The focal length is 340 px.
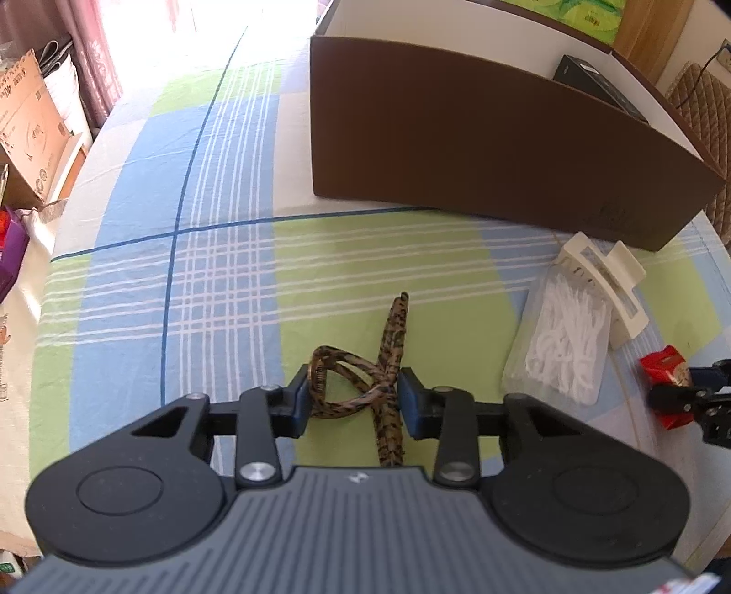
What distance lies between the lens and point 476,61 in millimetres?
132

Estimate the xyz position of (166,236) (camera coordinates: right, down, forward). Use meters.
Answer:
(-0.135, -0.039, 0.210)

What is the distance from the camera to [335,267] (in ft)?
0.685

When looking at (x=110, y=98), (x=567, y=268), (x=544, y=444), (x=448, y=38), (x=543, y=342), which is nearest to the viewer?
(x=544, y=444)

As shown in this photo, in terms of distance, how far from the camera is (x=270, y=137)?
263 millimetres

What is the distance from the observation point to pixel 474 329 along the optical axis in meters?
0.196

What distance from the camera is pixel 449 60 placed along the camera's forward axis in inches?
5.28

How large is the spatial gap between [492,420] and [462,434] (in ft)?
0.077

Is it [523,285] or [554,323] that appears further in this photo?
[523,285]

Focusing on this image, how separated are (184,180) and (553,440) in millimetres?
279

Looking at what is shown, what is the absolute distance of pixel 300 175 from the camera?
243 millimetres

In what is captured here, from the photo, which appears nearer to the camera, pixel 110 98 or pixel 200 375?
pixel 200 375

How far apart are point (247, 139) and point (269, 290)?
0.151m

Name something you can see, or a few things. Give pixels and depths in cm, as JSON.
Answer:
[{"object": "leopard clip", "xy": [389, 360], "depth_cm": 15.6}]

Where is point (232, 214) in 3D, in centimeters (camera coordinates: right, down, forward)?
(-8.8, -5.4, 22.3)

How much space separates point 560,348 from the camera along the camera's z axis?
0.531 feet

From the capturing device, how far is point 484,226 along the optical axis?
0.236 m

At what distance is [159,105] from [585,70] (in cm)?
48.1
